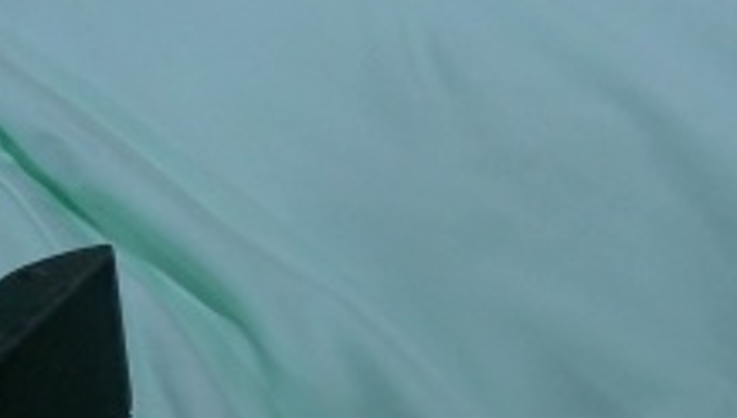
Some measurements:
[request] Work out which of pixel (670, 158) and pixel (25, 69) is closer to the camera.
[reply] pixel (670, 158)
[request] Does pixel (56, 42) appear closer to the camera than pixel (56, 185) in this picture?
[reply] no
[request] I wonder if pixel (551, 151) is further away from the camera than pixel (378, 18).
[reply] no
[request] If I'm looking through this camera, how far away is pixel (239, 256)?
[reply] about 15.6 cm
